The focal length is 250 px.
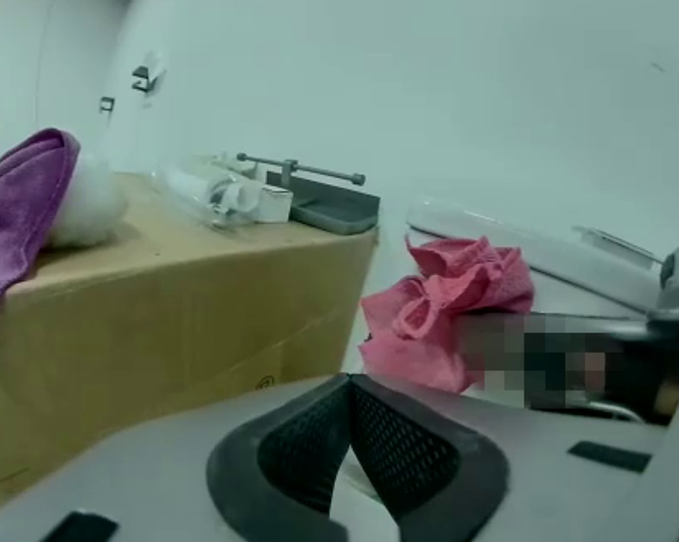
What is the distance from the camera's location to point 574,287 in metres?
0.128

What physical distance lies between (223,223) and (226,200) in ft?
0.109

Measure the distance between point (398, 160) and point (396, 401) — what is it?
39.0 cm

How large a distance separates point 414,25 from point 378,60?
0.094 meters

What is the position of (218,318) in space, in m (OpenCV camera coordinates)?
(-0.099, 0.040, 0.193)

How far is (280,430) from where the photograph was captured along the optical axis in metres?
0.069

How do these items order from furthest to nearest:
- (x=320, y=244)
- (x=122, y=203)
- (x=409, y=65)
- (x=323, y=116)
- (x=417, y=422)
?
(x=323, y=116) > (x=409, y=65) > (x=320, y=244) > (x=122, y=203) > (x=417, y=422)

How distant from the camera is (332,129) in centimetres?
44.0

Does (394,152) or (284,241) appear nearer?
(284,241)

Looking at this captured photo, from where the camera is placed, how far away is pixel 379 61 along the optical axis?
0.363m

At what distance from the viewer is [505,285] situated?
0.108 m

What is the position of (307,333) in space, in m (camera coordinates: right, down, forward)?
(-0.044, 0.086, 0.336)

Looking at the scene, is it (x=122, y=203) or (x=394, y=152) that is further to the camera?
(x=394, y=152)

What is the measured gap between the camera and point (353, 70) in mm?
392

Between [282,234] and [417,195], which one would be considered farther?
[417,195]

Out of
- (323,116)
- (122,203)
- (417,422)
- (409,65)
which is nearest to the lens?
(417,422)

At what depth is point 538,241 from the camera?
0.136m

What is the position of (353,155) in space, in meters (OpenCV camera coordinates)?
(0.025, -0.212, 0.428)

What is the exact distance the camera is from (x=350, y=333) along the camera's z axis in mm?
476

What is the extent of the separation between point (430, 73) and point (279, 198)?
12.84 inches

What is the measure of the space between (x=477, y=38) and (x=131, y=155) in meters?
1.682

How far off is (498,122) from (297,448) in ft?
1.425

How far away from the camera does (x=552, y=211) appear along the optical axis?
281 millimetres
